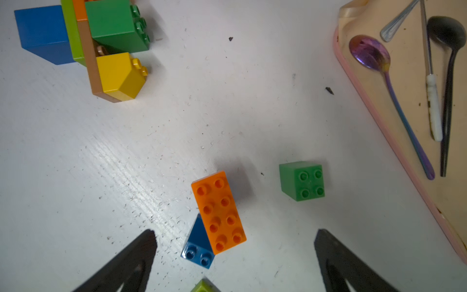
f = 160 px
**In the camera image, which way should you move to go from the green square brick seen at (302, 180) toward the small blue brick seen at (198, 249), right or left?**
left

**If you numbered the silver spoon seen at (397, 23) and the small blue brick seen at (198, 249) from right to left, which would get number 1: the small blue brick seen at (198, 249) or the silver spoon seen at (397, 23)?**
the silver spoon

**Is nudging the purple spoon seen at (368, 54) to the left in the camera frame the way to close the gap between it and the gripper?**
yes

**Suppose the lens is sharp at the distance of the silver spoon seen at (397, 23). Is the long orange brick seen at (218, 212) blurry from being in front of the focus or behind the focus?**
in front of the focus

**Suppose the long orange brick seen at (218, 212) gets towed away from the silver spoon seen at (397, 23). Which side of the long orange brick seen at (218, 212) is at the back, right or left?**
right

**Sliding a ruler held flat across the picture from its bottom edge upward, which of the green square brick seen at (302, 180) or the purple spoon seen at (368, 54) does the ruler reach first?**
the green square brick

